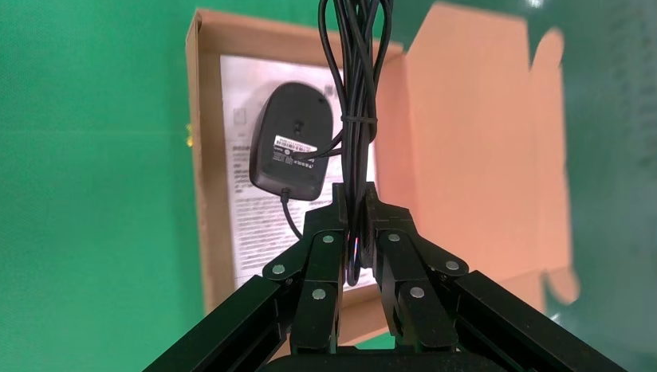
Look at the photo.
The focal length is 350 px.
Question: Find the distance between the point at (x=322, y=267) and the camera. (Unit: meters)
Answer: Depth: 0.101 m.

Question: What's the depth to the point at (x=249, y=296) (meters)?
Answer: It's roughly 0.090 m from the lens.

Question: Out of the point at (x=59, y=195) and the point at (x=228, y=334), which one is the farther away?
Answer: The point at (x=59, y=195) is deeper.

